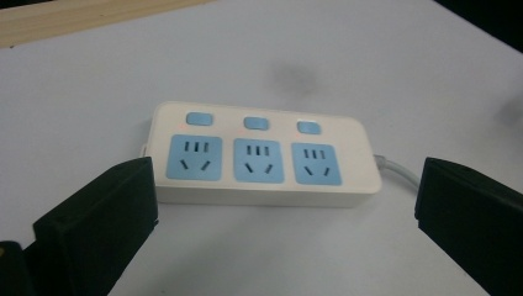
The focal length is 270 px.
1. To give the blue switch at pixel (310, 127) more sideways clearance from the small blue button at pixel (199, 119), which way should the blue switch at pixel (310, 127) be slid in the image, left or right?
1: right
2: left
1: right
2. From the camera's view, which side of the small blue button at pixel (199, 119) should I push, left or right, to slide it away from the blue switch at pixel (310, 127)?
1: right
2: left
1: right
